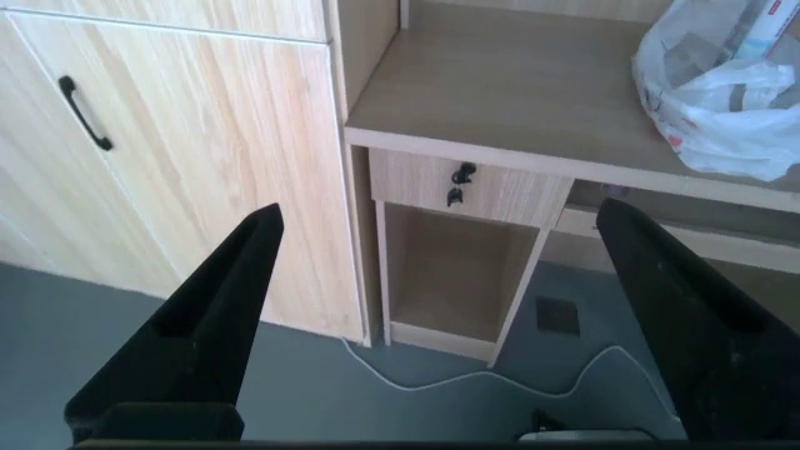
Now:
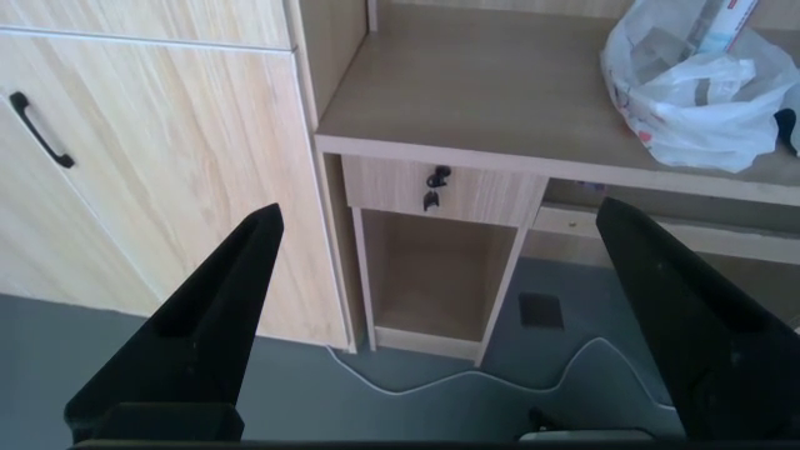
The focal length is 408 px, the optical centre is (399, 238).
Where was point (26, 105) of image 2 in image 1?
[73, 89]
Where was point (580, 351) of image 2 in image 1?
[596, 359]
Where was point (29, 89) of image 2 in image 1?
[76, 73]
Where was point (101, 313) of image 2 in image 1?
[127, 294]
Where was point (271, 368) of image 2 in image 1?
[287, 356]
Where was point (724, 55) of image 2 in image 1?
[762, 61]
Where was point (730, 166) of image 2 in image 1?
[763, 175]
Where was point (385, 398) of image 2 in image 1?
[397, 393]
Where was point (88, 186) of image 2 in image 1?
[124, 169]
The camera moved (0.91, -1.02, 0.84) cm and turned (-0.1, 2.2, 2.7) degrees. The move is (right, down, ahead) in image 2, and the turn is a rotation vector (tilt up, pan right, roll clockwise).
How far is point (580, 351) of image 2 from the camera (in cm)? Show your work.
In image 1: (596, 359)
Lens distortion: small
With the camera's turn undone = (596, 359) rotated by (0.1, -2.2, -2.7) degrees = (582, 347)
Parallax in y = 347 − 351 = -4 px, too small to triangulate
Depth ≈ 108.1 cm
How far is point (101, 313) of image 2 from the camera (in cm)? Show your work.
In image 1: (127, 294)
Lens distortion: small
With the camera's turn undone = (127, 294) rotated by (0.1, -2.2, -2.7) degrees = (107, 308)
Parallax in x = 107 − 101 = 6 px, too small to triangulate
Depth ≈ 110.2 cm
